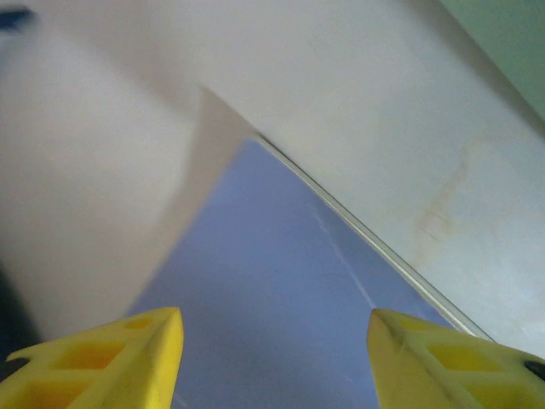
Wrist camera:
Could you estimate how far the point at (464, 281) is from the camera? About 10.9 cm from the camera.
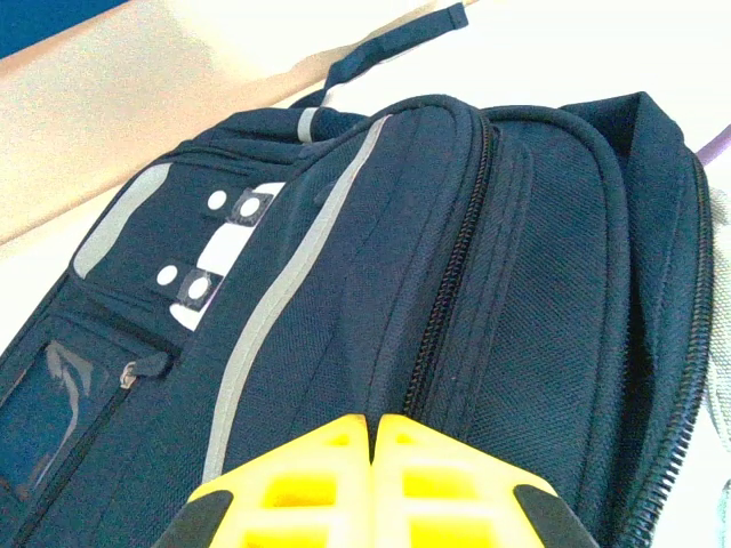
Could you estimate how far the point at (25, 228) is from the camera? About 42.8 cm from the camera.
